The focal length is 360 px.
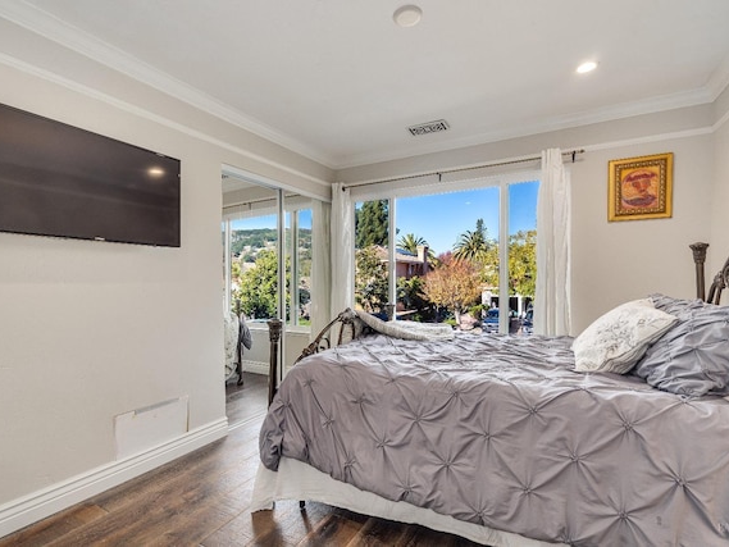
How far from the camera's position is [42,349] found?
6.16 feet

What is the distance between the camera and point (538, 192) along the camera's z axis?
3.30 m

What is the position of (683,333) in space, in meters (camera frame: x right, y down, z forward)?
(1.29, 0.24, 1.52)

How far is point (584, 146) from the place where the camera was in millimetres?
3196

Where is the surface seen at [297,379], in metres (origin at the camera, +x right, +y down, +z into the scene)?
(-0.35, 0.55, 1.87)

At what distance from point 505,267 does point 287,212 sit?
2376 mm

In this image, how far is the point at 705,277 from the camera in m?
2.85

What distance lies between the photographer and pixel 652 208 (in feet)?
9.86

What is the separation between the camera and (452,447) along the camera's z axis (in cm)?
151

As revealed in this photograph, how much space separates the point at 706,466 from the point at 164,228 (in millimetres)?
2834

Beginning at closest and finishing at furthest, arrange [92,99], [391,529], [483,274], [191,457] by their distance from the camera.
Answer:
[391,529], [92,99], [191,457], [483,274]

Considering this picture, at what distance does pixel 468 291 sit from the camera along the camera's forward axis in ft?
12.6

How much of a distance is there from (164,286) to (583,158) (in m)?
3.51

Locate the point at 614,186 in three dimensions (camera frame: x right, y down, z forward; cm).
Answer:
(208, -73, 311)

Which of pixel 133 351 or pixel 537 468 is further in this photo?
pixel 133 351

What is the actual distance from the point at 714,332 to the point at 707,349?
0.08 meters

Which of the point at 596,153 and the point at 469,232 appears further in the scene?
the point at 469,232

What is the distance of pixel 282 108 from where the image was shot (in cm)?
298

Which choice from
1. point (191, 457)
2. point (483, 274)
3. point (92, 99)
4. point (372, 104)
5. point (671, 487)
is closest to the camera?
point (671, 487)

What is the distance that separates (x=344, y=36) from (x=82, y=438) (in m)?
2.75

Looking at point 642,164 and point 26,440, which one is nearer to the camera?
point 26,440

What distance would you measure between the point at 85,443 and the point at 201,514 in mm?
822

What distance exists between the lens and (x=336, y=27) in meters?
2.02
